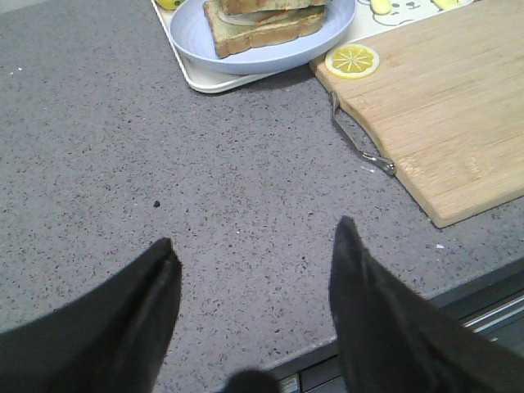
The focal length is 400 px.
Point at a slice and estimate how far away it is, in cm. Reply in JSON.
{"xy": [350, 60], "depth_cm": 43.4}
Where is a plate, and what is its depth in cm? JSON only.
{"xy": [190, 32], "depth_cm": 51.6}
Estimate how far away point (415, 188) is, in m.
0.331
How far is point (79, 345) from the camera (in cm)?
6.6
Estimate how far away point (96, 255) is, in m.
0.338
